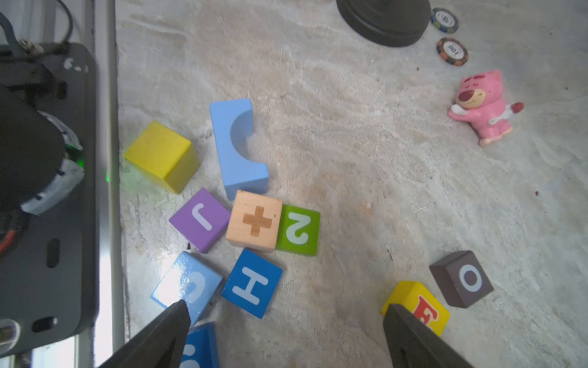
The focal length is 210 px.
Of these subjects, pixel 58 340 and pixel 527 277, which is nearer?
pixel 58 340

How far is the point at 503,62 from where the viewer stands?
0.878ft

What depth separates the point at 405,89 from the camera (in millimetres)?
224

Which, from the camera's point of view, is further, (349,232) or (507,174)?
(507,174)

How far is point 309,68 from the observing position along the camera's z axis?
21.4 centimetres

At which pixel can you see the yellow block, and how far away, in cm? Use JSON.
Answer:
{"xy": [417, 306], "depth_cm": 13.5}

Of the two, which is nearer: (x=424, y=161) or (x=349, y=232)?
(x=349, y=232)

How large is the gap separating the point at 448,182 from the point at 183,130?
0.249 m

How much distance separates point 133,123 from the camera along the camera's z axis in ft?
0.550

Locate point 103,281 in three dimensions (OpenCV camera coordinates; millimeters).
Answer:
(-115, 52, 131)

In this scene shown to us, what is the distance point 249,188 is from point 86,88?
0.147 m

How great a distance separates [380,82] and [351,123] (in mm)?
65

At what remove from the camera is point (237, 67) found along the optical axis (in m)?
0.201

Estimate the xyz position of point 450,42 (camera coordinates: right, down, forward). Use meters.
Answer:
(0.205, -0.175, 0.256)

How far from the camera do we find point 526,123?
0.248m

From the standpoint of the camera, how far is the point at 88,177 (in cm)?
14.3

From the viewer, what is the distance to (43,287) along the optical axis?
4.61 inches

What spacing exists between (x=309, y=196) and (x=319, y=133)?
0.193 feet
